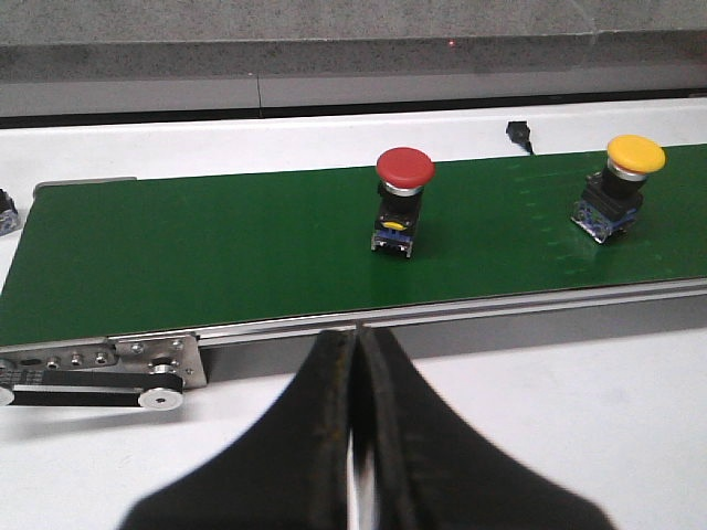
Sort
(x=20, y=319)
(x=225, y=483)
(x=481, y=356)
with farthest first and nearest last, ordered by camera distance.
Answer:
(x=481, y=356) → (x=20, y=319) → (x=225, y=483)

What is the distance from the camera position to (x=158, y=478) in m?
0.35

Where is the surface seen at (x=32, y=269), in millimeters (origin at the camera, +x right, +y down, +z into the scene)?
(-221, 20, 376)

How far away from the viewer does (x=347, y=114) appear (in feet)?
2.10

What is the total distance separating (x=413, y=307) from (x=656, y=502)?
0.20m

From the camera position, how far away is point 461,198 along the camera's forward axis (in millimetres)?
443

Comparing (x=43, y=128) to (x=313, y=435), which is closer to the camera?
(x=313, y=435)

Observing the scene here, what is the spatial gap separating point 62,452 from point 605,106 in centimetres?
66.7

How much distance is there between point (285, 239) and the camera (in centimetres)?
40.5

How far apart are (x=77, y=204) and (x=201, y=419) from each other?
7.46 inches

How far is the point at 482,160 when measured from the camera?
47.6cm

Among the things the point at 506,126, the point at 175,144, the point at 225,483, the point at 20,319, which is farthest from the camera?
the point at 506,126

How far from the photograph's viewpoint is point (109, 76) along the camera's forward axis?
0.56 meters

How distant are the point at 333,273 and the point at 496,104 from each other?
384mm

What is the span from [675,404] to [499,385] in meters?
0.13

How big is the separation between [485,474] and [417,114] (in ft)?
2.00

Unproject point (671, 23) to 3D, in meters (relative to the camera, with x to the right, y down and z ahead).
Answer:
(0.357, -0.244, 0.615)

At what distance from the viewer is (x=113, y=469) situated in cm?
35.5

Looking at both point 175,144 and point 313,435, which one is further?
point 175,144

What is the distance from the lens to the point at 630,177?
37.2cm

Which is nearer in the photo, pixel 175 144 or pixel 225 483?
pixel 225 483

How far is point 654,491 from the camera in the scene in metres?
0.35

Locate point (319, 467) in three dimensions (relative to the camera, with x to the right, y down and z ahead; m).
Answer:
(-0.004, 0.027, 0.066)
